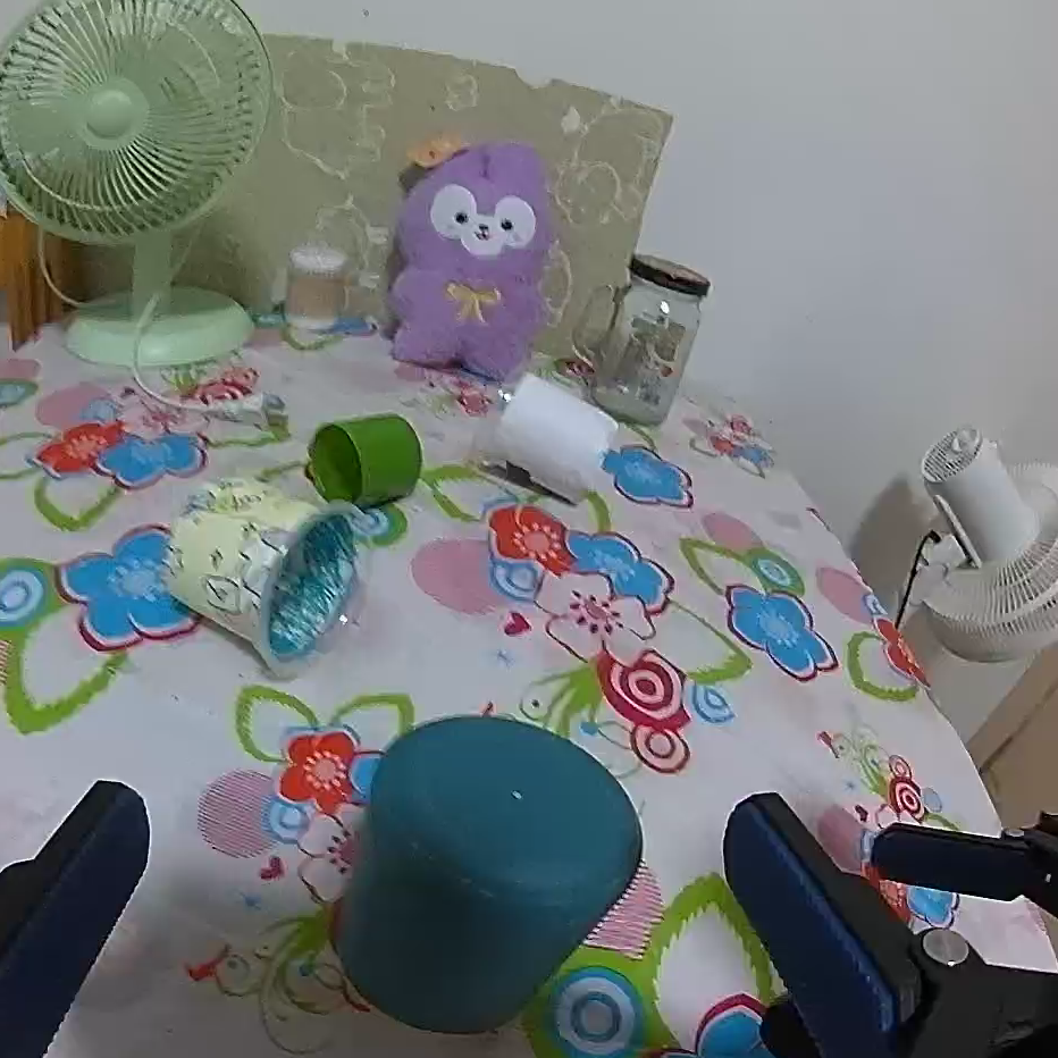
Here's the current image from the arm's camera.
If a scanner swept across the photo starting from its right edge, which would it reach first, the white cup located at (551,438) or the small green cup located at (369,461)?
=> the white cup
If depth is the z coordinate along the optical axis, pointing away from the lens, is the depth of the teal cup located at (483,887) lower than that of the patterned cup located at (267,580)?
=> yes
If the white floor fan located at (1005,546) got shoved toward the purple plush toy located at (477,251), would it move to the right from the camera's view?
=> no
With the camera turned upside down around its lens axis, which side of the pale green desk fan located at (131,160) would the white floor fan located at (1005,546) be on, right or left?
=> left
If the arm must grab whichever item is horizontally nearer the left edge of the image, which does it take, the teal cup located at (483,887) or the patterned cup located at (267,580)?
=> the patterned cup
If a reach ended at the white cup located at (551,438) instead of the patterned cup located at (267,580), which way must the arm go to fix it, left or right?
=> left
